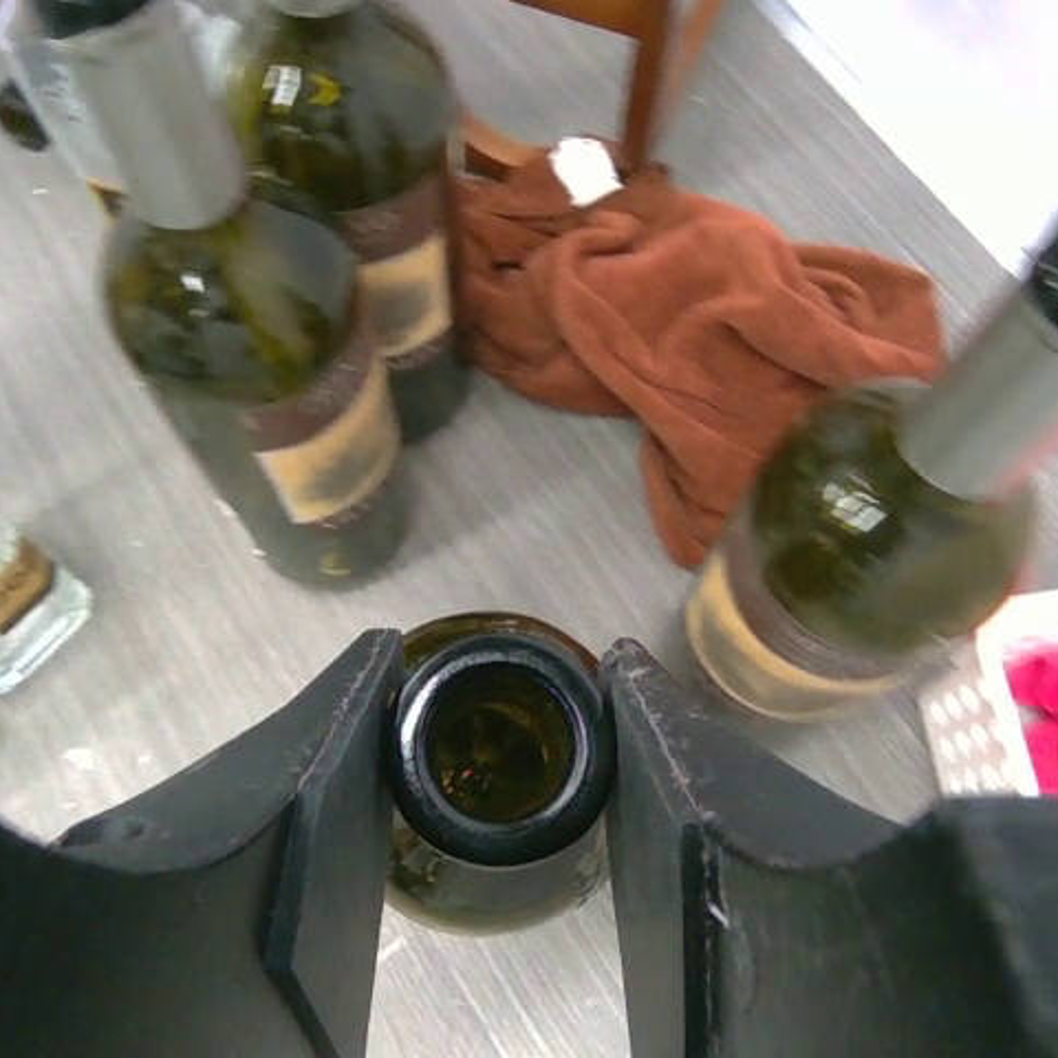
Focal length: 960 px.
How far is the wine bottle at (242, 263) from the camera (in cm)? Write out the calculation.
Physical span ≈ 6.5 cm
Endpoints: (119, 345), (316, 215)
Span in pixels = √((316 - 119)² + (345 - 215)²) = 236 px
Distance = focal length · physical span / span in pixels = 960 · 6.5 / 236 = 26.4 cm
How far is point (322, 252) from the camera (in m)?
0.26
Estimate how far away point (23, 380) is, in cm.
47.0
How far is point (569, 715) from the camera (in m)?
0.12
